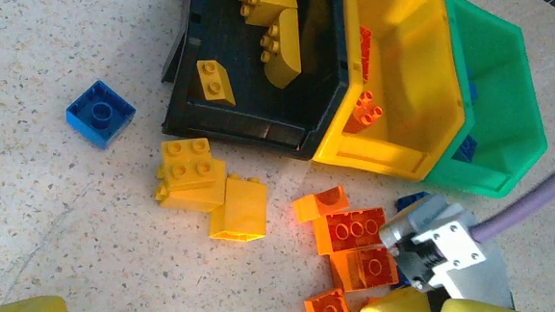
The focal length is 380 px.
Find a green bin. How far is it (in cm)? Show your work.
Position in the image: (502, 74)
Edge pixels: (482, 194), (500, 18)
Apparent size = sqrt((500 - 482)^2 + (194 - 18)^2) = 177 px
Real size ≈ 18.3 cm
Depth = focal length * real size / apparent size = 380 * 18.3 / 177 = 39.3 cm
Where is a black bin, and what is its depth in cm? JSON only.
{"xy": [228, 127], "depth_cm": 26.9}
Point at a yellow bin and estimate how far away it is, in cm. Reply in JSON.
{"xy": [401, 36], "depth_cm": 37.9}
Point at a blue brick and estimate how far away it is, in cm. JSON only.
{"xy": [99, 113], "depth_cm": 25.5}
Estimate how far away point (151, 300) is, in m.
0.249
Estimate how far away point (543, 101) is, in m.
0.542
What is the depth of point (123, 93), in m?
0.279
